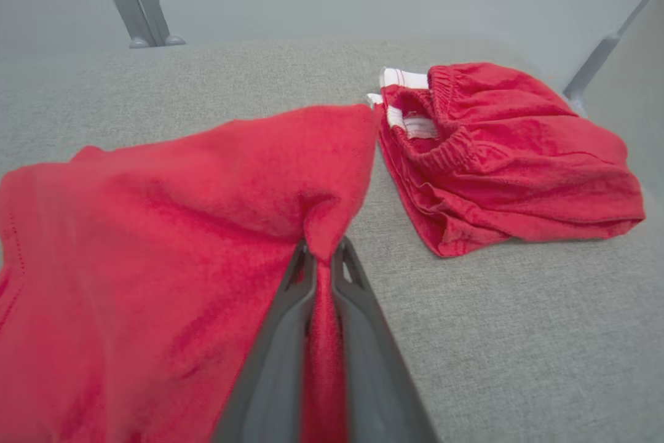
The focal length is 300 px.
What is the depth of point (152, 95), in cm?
26.5
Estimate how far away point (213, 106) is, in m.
0.256
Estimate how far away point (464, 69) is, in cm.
22.8
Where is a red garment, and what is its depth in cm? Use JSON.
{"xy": [507, 168], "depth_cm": 17.6}
